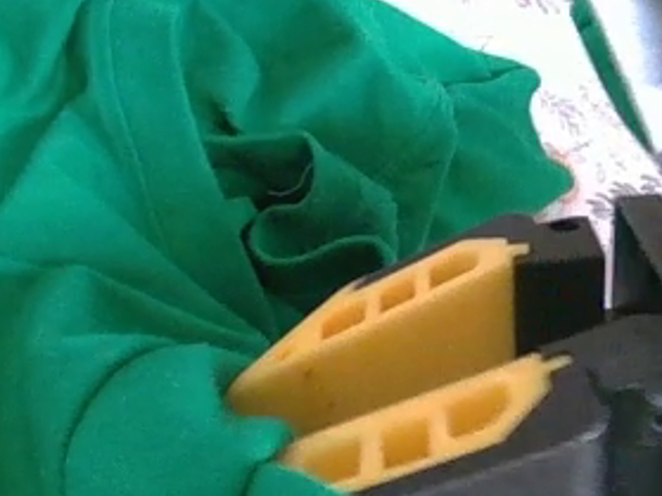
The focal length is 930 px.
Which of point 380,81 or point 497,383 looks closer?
point 497,383

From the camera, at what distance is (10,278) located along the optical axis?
197mm

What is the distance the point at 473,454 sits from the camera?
0.120 meters

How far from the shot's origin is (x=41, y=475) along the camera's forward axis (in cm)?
14.7

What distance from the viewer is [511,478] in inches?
4.55

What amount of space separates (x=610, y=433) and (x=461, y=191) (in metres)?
0.235

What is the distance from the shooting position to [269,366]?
6.76 inches

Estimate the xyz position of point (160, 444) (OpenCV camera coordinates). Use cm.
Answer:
(-2.5, 2.9, 13.6)

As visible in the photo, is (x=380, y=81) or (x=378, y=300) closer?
(x=378, y=300)

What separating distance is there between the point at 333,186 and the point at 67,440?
138 millimetres

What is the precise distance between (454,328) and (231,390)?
4.3 cm

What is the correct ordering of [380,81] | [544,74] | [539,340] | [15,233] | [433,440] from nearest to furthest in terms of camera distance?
1. [433,440]
2. [539,340]
3. [15,233]
4. [380,81]
5. [544,74]

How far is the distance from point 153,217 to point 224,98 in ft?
0.185

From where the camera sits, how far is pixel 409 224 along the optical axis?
0.988 feet

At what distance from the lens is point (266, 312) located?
9.76 inches

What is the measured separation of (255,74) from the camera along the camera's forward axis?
297mm

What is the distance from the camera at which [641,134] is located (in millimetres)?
120

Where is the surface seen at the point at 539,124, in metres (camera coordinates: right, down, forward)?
(0.096, -0.056, 0.431)

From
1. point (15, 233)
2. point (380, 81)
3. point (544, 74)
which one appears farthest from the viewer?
point (544, 74)

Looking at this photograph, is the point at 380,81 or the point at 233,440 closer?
the point at 233,440

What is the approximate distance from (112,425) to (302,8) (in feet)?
0.641

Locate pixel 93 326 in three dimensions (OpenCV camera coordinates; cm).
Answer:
(-4.6, 1.6, 18.1)

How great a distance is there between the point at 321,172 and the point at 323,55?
0.176 ft
